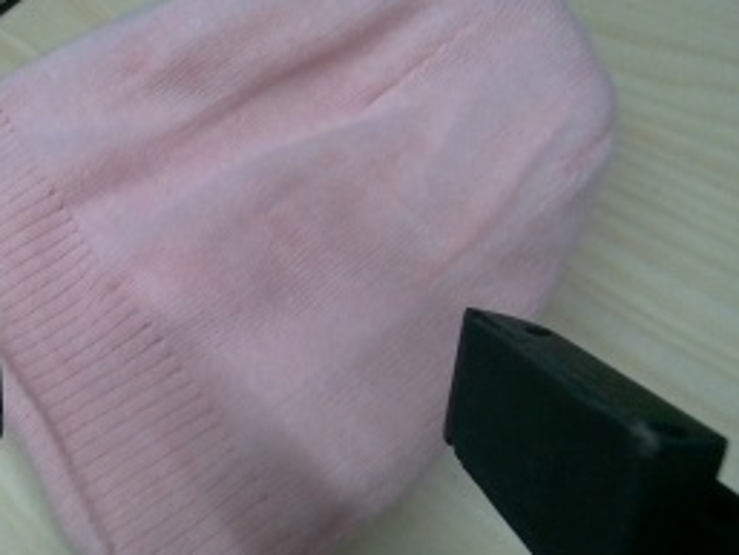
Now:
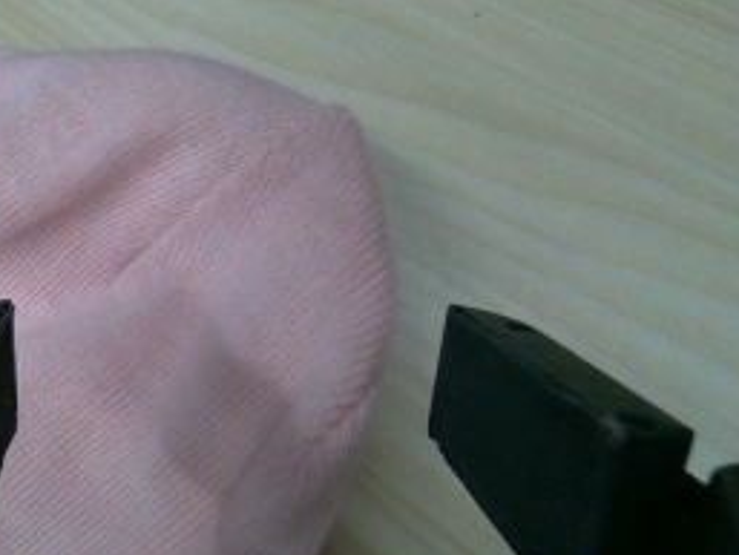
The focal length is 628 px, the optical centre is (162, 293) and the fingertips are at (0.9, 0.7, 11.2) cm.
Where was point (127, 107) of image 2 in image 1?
out of view
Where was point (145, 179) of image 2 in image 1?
[398, 32]
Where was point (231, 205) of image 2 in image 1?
[470, 46]
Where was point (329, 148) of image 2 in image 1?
[541, 1]
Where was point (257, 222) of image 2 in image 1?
[491, 57]
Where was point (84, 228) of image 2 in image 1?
[343, 70]
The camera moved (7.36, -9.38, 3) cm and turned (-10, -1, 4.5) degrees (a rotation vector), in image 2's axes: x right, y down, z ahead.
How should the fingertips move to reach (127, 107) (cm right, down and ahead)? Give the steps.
Same point in image 1: out of view, so can't triangulate
Depth by eye: about 14.3 cm
Right of the camera = (x - centre x) * depth / focal length = (127 - 162) * 14.3 / 628 = -0.8 cm
Down from the camera = (y - centre y) * depth / focal length = (107 - 293) * 14.3 / 628 = -4.2 cm
Offset = (right, down, depth) - fingertips = (-0.8, -4.2, 14.3) - (0.9, 0.7, 11.2) = (-1.7, -4.9, 3.1) cm
Would the fingertips close on that exact spot? no
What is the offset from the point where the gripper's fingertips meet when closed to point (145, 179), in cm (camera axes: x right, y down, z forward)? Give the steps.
Same point in image 1: (398, 32)
Lens distortion: small
Without the rotation = (398, 32) rotated by (10, 1, -4.5) degrees = (407, -132)
Disparity in y = -132 - 179 = -311 px
Pixels from centre = -132 - 293 = -425 px
Depth = (focal length * move down - pixels from centre * move ahead) / disparity = (628 * (-9.38) - (-425) * 3) / (-311) = (-5890.64 - (-1275)) / (-311) = -4615.64 / (-311) = 14.8 cm
Right of the camera = (x - centre x) * depth / focal length = (145 - 162) * 14.8 / 628 = -0.4 cm
Down from the camera = (y - centre y) * depth / focal length = (179 - 293) * 14.8 / 628 = -2.7 cm
Offset = (right, down, depth) - fingertips = (-0.4, -2.7, 14.8) - (0.9, 0.7, 11.2) = (-1.3, -3.4, 3.6) cm
Would the fingertips close on that exact spot? no
